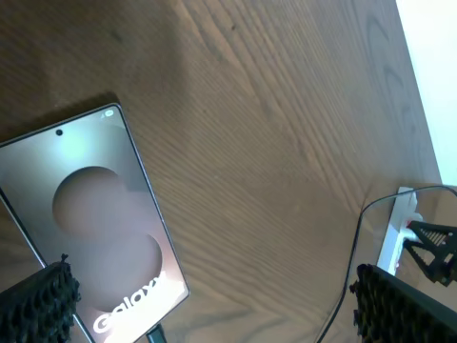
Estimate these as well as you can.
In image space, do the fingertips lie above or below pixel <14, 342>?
The fingertips appear above pixel <14, 342> in the photo.
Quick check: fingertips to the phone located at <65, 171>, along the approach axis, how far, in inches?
Around 3.2 in forward.
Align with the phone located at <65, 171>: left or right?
That's left.
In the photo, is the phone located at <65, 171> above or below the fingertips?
The phone located at <65, 171> appears above the fingertips in the photo.
